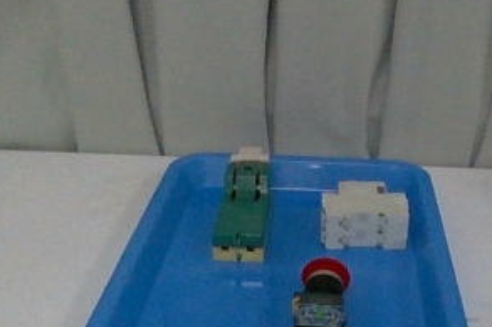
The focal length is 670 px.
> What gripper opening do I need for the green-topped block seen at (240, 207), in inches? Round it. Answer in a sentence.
The real width of the green-topped block seen at (240, 207) is roughly 2 in.
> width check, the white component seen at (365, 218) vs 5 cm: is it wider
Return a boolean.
True
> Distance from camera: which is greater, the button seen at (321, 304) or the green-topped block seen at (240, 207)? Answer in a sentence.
Between the button seen at (321, 304) and the green-topped block seen at (240, 207), the more distant from the lens is the green-topped block.
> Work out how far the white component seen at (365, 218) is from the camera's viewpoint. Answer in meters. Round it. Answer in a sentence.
The camera is separated from the white component seen at (365, 218) by 0.59 m.
